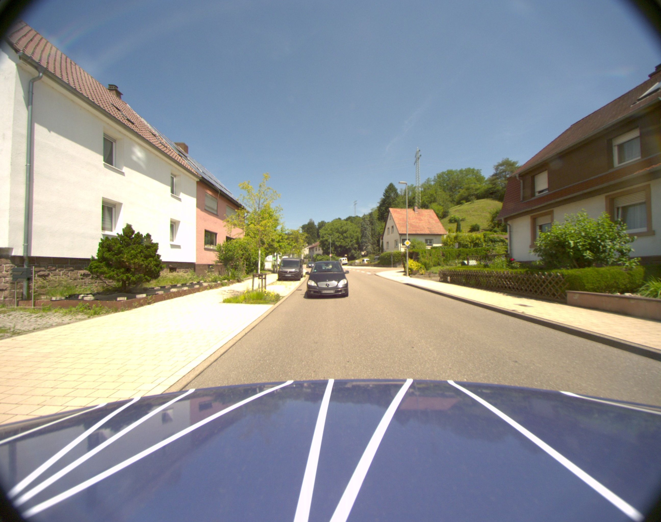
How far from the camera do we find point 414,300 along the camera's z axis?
30.8 ft

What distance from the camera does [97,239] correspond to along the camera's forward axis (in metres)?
8.79

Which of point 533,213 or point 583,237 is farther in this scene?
point 533,213

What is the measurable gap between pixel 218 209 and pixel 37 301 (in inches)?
517

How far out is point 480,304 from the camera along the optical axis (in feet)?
25.0

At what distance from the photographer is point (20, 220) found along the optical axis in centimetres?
658

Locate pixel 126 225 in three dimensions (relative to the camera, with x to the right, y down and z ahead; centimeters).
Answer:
(-890, -164, 1005)

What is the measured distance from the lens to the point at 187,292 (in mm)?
9696

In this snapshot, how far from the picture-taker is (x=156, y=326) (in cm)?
578

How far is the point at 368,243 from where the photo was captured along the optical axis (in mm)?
67253

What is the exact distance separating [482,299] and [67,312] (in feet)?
42.1

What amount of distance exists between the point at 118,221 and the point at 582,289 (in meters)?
16.5

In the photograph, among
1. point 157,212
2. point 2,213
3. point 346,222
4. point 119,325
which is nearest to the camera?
point 119,325

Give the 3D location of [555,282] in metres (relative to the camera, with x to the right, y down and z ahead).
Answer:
(6.69, 0.58, 6.94)

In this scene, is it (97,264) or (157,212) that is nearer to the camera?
(97,264)

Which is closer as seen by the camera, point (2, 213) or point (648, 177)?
point (2, 213)

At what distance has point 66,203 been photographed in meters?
7.71

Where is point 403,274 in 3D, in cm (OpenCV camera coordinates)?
(714, 104, 2325)

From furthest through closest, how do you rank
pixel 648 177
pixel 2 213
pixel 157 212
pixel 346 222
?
pixel 346 222, pixel 157 212, pixel 648 177, pixel 2 213

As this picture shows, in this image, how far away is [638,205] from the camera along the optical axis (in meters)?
8.47

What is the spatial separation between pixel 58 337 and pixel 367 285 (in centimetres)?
1321

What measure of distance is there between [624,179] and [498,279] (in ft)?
17.9

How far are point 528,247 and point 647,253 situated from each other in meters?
5.21
